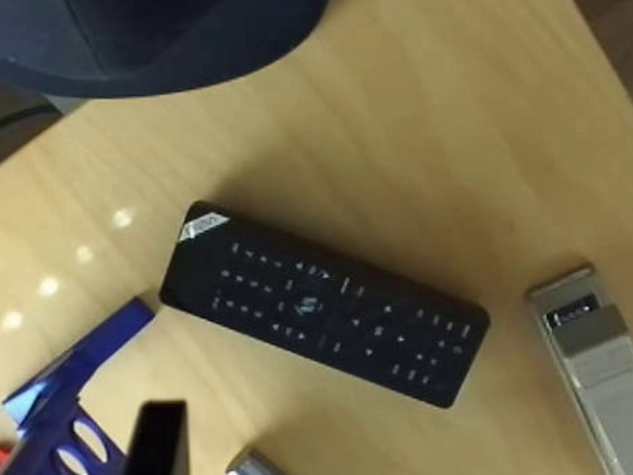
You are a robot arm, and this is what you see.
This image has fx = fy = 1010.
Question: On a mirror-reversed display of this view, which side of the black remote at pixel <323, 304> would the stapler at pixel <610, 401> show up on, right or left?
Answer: Left

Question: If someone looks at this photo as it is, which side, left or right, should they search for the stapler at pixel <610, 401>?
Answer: Right

